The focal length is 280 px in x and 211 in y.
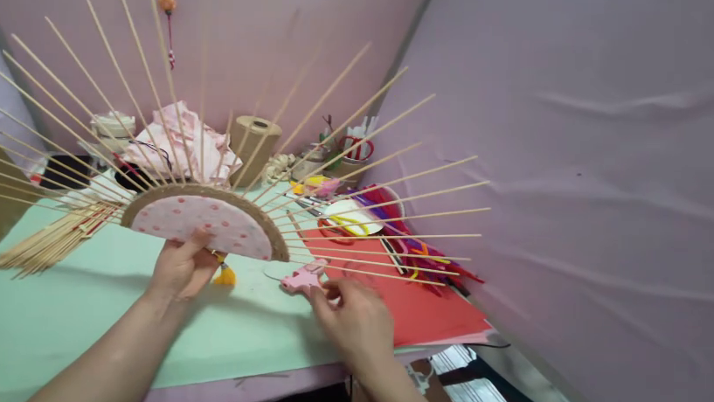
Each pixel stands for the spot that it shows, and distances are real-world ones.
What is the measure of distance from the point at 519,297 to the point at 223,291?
42.8 centimetres

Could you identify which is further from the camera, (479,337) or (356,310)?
(479,337)

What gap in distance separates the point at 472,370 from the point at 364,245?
64.0 cm

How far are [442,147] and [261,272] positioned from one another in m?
0.451

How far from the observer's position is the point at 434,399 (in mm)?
728

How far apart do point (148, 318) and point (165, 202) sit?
16.2 centimetres

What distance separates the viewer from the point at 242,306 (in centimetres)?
35.4

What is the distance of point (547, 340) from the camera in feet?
1.486

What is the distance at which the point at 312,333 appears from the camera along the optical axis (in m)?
0.354

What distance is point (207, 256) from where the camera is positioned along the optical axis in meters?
0.309

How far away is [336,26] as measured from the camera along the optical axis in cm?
84.8

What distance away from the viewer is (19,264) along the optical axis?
0.861ft

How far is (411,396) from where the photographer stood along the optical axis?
11.35 inches

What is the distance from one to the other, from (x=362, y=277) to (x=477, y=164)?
0.313 metres

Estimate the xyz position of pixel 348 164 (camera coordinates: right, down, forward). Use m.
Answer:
(-0.028, -0.119, 0.729)

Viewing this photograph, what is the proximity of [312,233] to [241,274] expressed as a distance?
0.643 ft

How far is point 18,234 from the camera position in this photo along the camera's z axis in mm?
297

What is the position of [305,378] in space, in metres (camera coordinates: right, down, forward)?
(-0.059, 0.281, 0.309)

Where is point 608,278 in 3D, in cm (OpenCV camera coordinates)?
(27.1, 12.1, 41.3)

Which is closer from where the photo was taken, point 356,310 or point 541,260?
point 356,310
